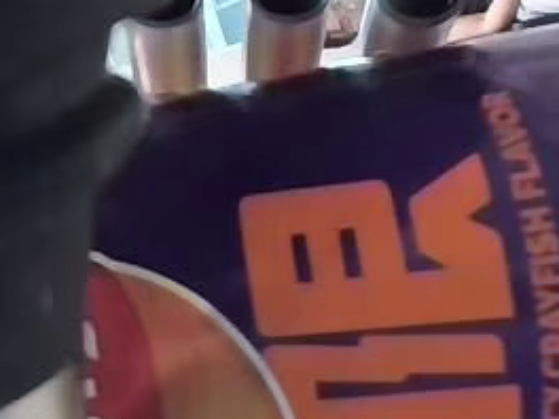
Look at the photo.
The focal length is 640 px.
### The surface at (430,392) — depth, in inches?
Around 3.4 inches.

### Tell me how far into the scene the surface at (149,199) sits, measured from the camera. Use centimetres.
Around 8.9 centimetres.

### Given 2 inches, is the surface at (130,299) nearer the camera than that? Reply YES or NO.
NO

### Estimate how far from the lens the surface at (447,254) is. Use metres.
Its depth is about 0.088 metres.

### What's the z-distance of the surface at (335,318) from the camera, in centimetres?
8.6 centimetres or so.

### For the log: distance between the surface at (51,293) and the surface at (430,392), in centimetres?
Straight line: 5.3 centimetres.

